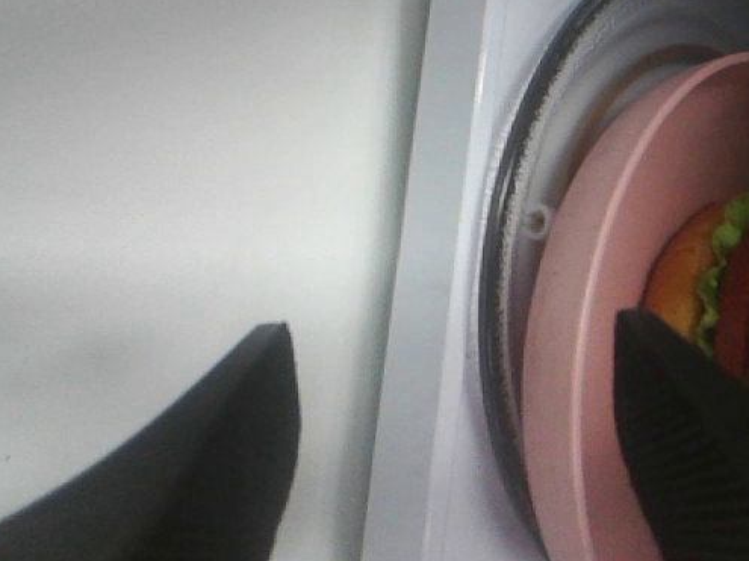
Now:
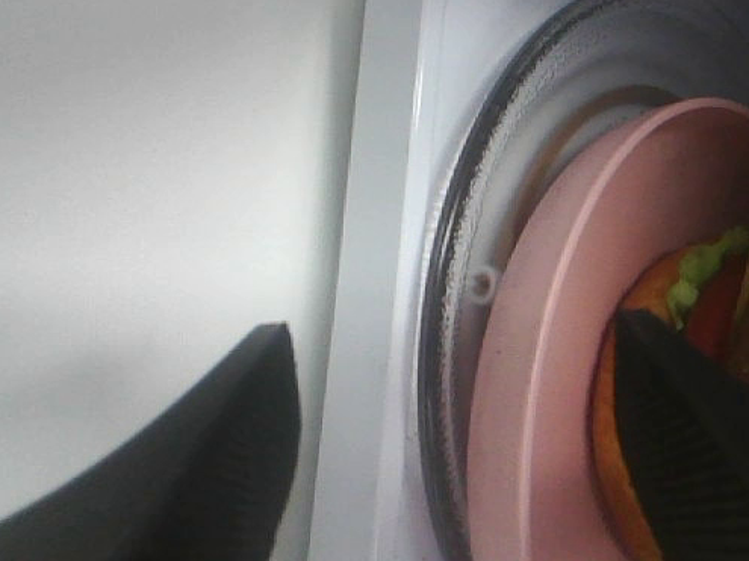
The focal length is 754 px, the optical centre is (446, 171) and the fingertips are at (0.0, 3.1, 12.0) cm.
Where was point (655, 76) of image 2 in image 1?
[706, 33]
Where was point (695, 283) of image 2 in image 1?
[739, 226]
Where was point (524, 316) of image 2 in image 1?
[574, 256]
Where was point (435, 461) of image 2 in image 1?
[493, 384]
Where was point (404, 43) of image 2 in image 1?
out of view
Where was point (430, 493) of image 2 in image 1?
[490, 422]
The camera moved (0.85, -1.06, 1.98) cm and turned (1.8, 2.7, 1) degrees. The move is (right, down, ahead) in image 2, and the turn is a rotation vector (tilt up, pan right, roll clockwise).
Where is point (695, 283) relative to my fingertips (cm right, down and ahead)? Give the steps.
Same point in image 1: (739, 226)
Lens distortion: small
Without the rotation = (739, 226) rotated by (-1.8, -2.7, -1) degrees = (701, 244)
Disparity in y = 244 - 283 = -39 px
Pixels from centre = 244 - 171 = 73 px
Depth = (focal length × move down - pixels from centre × move ahead) / disparity = (754 × (-1.06) - 73 × 1.98) / (-39) = (-799.24 - 144.54) / (-39) = -943.78 / (-39) = 24.2 cm
Right of the camera = (x - centre x) × depth / focal length = (695 - 446) × 24.2 / 754 = 8.0 cm
Down from the camera = (y - centre y) × depth / focal length = (283 - 171) × 24.2 / 754 = 3.6 cm
Offset = (right, down, depth) - fingertips = (8.0, 3.6, 24.2) - (0.0, 3.1, 12.0) = (8.0, 0.5, 12.2) cm
If I closed now, would that point be between the fingertips? no
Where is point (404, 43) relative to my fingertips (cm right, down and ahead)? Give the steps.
Same point in image 1: out of view, so can't triangulate
Estimated depth ≈ 21.6 cm
Right of the camera = (x - centre x) × depth / focal length = (404 - 446) × 21.6 / 754 = -1.2 cm
Down from the camera = (y - centre y) × depth / focal length = (43 - 171) × 21.6 / 754 = -3.7 cm
Offset = (right, down, depth) - fingertips = (-1.2, -3.7, 21.6) - (0.0, 3.1, 12.0) = (-1.2, -6.8, 9.6) cm
If I closed now, would that point be between the fingertips? no
